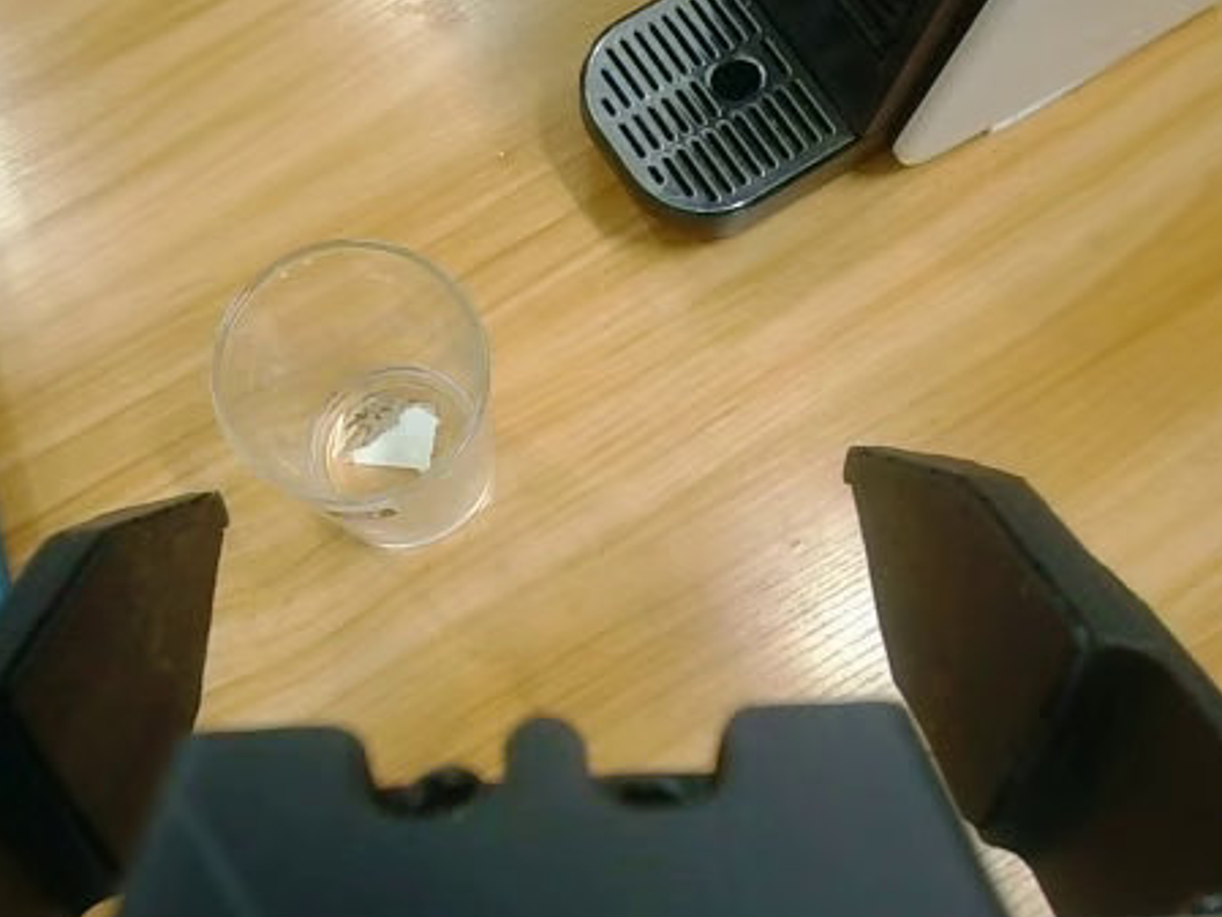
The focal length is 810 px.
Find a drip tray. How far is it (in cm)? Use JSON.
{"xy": [708, 112], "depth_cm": 28.2}
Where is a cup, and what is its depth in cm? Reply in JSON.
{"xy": [349, 376], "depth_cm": 29.3}
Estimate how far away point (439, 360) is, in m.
0.291
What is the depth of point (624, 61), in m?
0.284
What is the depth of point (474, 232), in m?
0.302
